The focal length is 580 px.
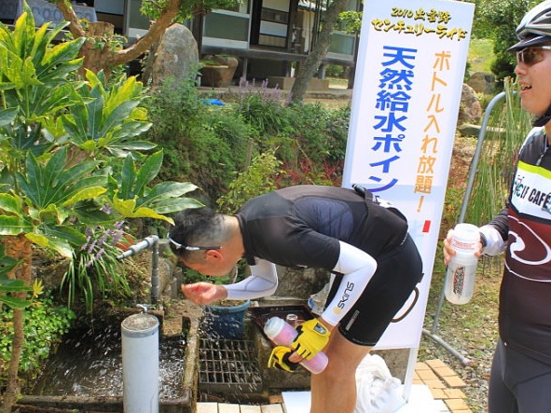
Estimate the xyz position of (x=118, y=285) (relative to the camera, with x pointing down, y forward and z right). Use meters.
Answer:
(0.63, 4.62, -1.24)

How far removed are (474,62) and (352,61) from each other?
10.9 metres

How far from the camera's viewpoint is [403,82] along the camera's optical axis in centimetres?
369

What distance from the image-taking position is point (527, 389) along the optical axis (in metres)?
2.28

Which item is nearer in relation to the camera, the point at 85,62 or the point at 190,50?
the point at 85,62

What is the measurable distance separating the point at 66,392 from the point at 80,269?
0.98 metres

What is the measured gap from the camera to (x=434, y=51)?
3.71 meters

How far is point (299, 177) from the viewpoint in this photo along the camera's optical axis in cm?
654

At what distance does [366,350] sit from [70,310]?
2.28 m

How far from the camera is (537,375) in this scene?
2.23 metres

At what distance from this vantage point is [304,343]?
9.10 feet

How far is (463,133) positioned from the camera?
13221 mm

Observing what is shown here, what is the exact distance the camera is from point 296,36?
16.9 m

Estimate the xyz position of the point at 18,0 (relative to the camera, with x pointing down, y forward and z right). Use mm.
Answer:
(-3839, 10963, -4788)

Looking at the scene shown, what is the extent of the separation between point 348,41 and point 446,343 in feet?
43.2

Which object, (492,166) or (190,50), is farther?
(190,50)

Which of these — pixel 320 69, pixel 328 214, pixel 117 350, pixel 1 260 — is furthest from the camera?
pixel 320 69

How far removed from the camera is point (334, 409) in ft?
10.5

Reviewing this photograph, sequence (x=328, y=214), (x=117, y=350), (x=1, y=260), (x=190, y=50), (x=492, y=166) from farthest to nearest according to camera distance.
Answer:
(x=190, y=50) > (x=492, y=166) > (x=117, y=350) > (x=328, y=214) > (x=1, y=260)

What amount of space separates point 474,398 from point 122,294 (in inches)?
112

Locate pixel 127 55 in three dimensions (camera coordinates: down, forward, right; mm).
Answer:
(-1448, 5597, -1419)

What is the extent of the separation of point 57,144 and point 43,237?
2.26 feet

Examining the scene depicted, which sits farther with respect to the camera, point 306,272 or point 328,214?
point 306,272
